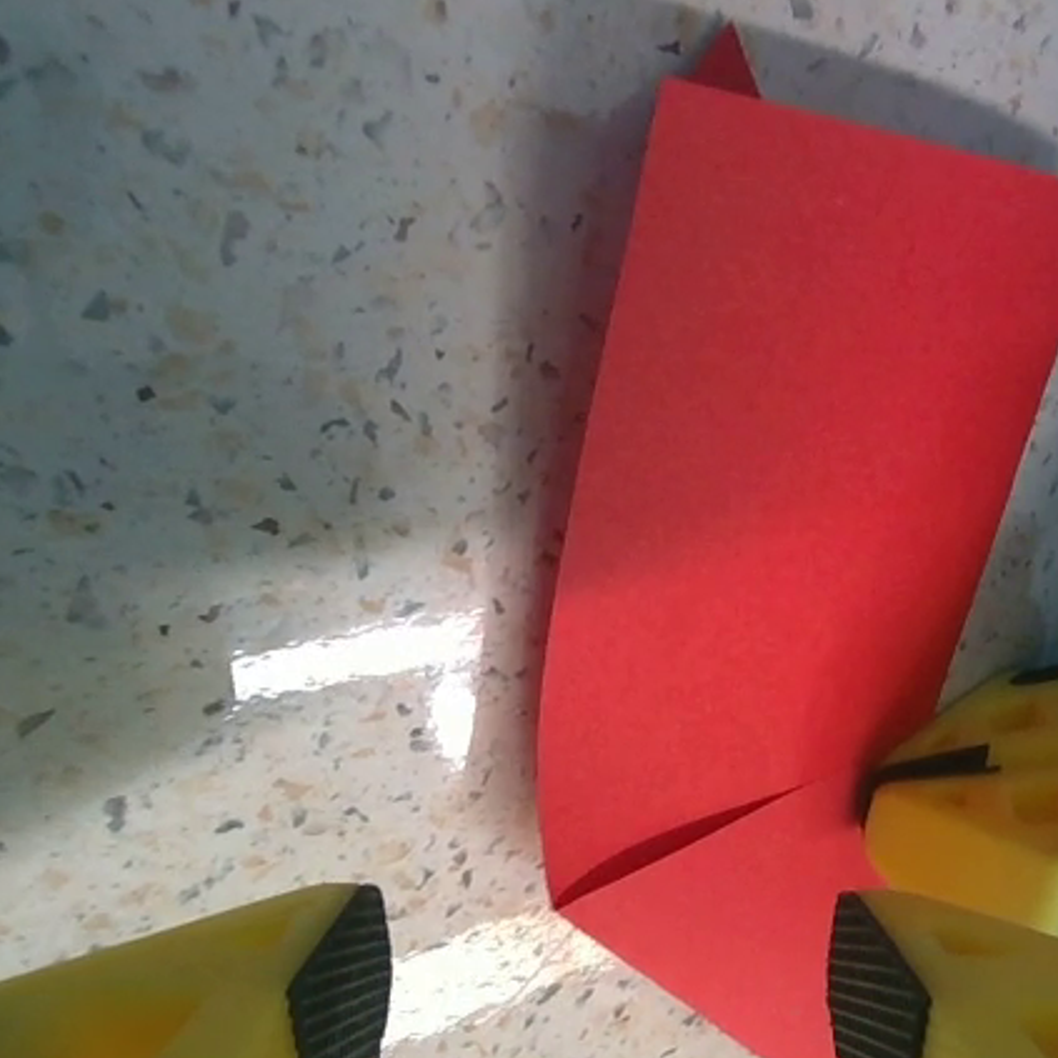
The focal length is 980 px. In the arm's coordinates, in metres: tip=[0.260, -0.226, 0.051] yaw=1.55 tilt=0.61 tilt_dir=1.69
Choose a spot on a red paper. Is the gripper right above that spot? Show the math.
Red paper: at (841, 311)
Going straight down, the gripper lands at: (427, 740)
Error right in the image ≈ 0.061 m
Error up in the image ≈ 0.049 m
Image right, in the arm's axes = (cos(yaw), sin(yaw)) = (cos(1.55), sin(1.55)) = (0.021, 1.000)
Image up, in the arm's axes = (-sin(yaw), cos(yaw)) = (-1.000, 0.021)
Move = error right × image right + error up × image up = 0.061 × (0.021, 1.000) + 0.049 × (-1.000, 0.021) = (-0.048, 0.062) m
Target = tip + move = (0.260, -0.226) + (-0.048, 0.062) = (0.212, -0.164) m
Distance to move = √((-0.048)² + 0.062²) = 0.078 m
Lined up (within 0.02 m)? 0.078 ≥ 0.02, so no
